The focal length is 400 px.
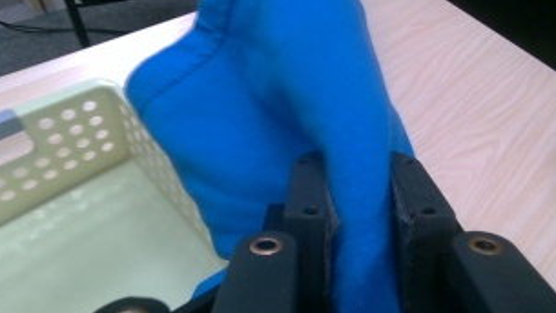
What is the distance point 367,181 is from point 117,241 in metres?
0.270

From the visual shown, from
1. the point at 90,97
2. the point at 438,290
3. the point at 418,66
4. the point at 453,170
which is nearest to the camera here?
the point at 438,290

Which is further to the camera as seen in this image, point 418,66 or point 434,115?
point 418,66

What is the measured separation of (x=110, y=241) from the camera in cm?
31.2

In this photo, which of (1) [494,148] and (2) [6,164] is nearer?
(2) [6,164]

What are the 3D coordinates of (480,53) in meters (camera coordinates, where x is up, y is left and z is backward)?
(0.140, -0.275, -0.513)

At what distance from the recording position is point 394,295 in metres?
0.083

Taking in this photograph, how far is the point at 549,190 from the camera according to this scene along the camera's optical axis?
0.384 m

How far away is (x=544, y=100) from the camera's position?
0.467 metres

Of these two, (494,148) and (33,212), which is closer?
(33,212)

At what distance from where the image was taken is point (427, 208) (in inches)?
2.97

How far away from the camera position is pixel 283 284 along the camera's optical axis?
0.061 meters

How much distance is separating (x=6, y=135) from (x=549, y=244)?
44.9cm

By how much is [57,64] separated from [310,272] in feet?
1.425

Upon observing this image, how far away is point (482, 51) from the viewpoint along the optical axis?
20.27 inches

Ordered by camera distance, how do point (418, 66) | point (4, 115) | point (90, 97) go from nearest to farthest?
point (4, 115) < point (90, 97) < point (418, 66)

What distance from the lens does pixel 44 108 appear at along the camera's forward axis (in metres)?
0.285

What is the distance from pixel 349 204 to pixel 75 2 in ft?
3.593

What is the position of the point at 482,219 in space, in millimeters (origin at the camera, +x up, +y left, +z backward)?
(-59, -193, -355)

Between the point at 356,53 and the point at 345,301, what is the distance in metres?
0.062

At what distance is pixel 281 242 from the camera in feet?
0.235

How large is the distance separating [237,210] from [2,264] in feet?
0.787

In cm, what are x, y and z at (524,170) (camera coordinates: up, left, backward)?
(-1.5, -26.2, -39.7)
